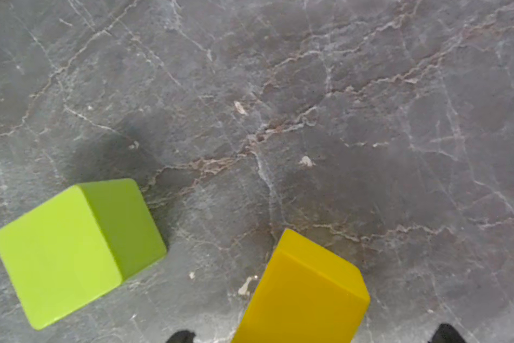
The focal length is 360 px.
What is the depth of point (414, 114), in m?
0.131
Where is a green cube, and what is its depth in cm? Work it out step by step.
Pixel: (78, 251)
Endpoints: (52, 198), (105, 293)
Span in the image = √((105 − 52)² + (293 − 198)²) = 109 px
Real span ≈ 3.0 cm
Distance = focal length × real span ÷ span in the image = 360 × 3.0 ÷ 109 = 9.9 cm
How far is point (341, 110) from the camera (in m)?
0.132
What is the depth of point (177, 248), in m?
0.133
